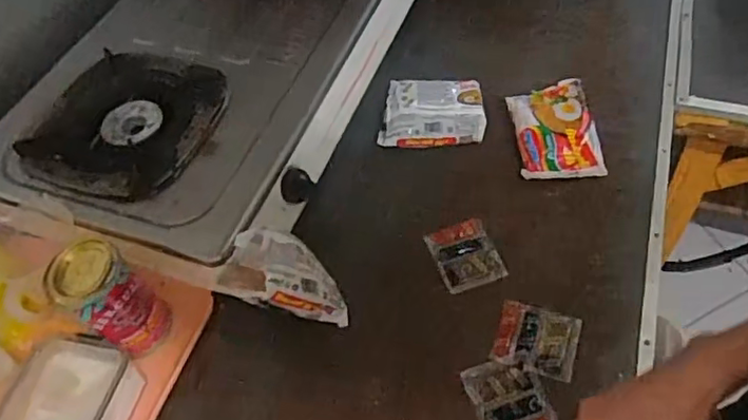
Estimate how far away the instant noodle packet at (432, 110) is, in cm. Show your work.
Opposite edges: (383, 117), (486, 117)
True span ≈ 14.4 cm
Span in pixels = 486 - 383 = 103 px
Focal length ≈ 630 px
Depth = focal length * true span / span in pixels = 630 * 14.4 / 103 = 88.1 cm
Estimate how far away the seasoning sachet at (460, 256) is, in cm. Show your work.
Opposite edges: (451, 225), (480, 287)
True span ≈ 8.1 cm
Span in pixels = sqrt((480 - 451)^2 + (287 - 225)^2) = 68 px
Depth = focal length * true span / span in pixels = 630 * 8.1 / 68 = 75.0 cm
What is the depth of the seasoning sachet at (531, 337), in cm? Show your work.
Opposite edges: (497, 330), (577, 350)
True span ≈ 9.0 cm
Span in pixels = sqrt((577 - 497)^2 + (350 - 330)^2) = 82 px
Depth = focal length * true span / span in pixels = 630 * 9.0 / 82 = 69.1 cm
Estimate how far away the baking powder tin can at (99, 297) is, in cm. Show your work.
Opposite edges: (60, 251), (155, 347)
True span ≈ 14.3 cm
Span in pixels = sqrt((155 - 60)^2 + (347 - 251)^2) = 135 px
Depth = focal length * true span / span in pixels = 630 * 14.3 / 135 = 66.7 cm
